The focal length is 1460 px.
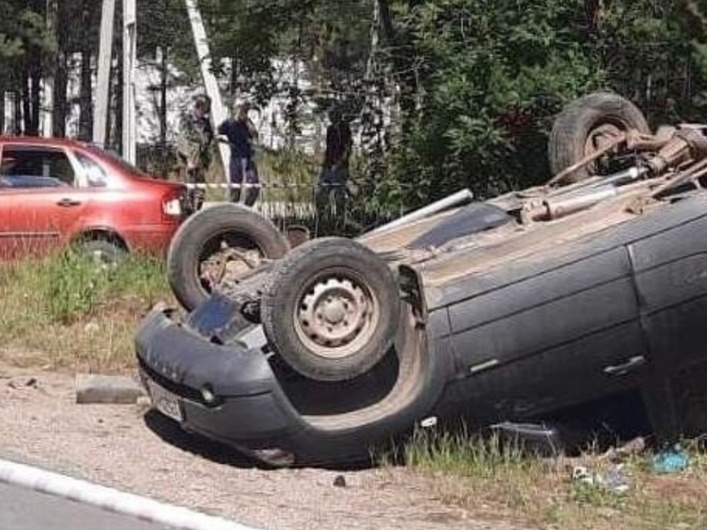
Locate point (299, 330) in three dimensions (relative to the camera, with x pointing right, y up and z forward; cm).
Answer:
(-26, -31, 695)

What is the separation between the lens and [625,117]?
9.26 metres

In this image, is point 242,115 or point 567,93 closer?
point 567,93

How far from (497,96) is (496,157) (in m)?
0.69

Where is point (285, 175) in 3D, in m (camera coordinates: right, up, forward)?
(-0.85, 1.11, 18.22)

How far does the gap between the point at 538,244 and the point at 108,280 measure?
17.9 feet

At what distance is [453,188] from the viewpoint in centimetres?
1425

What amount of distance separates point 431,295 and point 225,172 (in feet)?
61.7

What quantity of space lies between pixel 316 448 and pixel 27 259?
6.34 m

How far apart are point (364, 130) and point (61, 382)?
23.3 ft

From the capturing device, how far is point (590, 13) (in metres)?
14.2

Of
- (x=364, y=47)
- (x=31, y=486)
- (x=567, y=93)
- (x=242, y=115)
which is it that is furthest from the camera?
(x=242, y=115)

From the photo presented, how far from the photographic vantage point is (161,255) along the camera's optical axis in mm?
13359

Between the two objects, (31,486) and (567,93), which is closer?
(31,486)

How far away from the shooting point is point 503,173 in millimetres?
13993

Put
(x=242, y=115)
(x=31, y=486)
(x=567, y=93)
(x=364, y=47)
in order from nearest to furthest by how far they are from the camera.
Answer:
(x=31, y=486)
(x=567, y=93)
(x=364, y=47)
(x=242, y=115)

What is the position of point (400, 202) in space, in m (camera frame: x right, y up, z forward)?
(0.48, 0.63, 14.69)

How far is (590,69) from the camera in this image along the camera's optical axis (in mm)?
13923

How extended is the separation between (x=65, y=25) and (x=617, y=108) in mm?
36005

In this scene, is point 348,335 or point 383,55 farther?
point 383,55

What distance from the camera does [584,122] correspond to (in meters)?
9.11

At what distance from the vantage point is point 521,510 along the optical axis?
6.72m

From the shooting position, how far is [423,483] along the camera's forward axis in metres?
7.17
